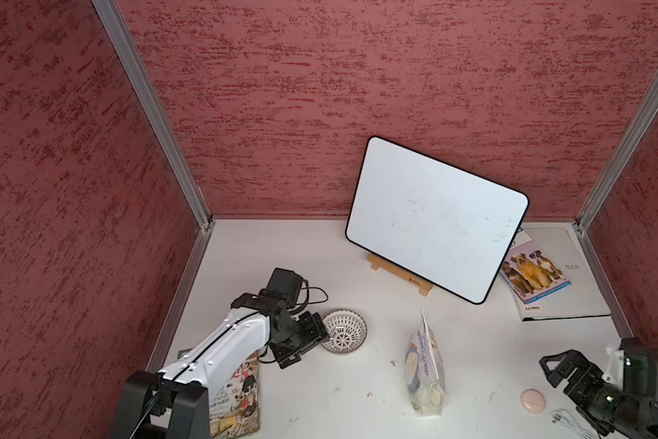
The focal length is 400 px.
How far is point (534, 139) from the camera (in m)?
1.054
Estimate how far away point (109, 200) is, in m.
0.830
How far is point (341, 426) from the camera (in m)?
0.846
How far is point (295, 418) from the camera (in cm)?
85.5
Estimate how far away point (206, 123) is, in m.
1.021
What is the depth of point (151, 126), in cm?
99.1
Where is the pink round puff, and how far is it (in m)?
(533, 400), 0.865 m
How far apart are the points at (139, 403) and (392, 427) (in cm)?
54.3
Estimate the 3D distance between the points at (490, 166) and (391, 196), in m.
0.327
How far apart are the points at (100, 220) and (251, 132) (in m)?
0.414
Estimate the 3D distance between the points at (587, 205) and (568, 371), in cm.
75.6
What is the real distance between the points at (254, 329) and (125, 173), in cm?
56.0
